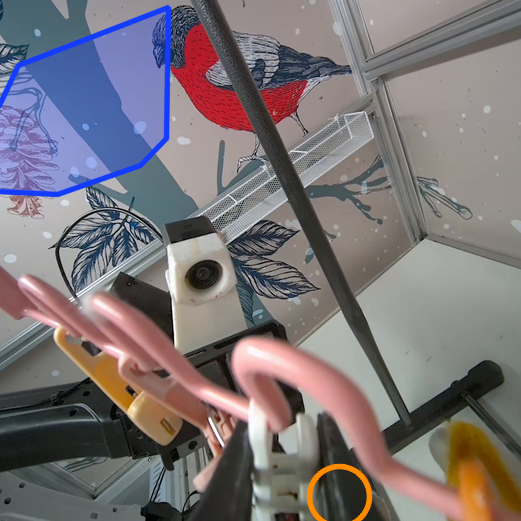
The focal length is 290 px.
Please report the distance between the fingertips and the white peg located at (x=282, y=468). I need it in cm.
About 1.7 cm
